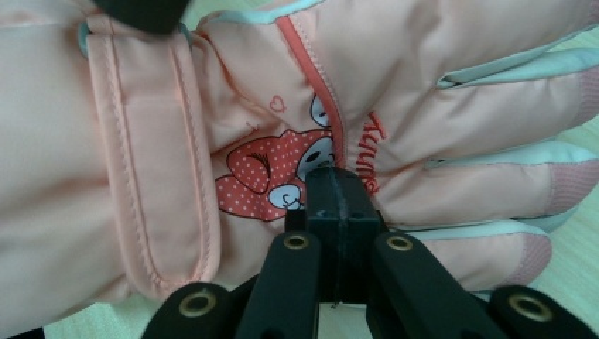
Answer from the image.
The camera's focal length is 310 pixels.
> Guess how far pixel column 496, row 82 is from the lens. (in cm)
The camera is 9.3 cm from pixel column 496, row 82.
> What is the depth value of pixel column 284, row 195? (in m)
The depth is 0.099 m.
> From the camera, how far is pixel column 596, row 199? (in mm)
Roughly 139 mm from the viewpoint.
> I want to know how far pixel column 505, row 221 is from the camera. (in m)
The camera is 0.105 m from pixel column 505, row 221.
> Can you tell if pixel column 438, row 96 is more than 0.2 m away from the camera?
No.
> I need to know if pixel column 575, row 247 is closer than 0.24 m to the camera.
Yes.
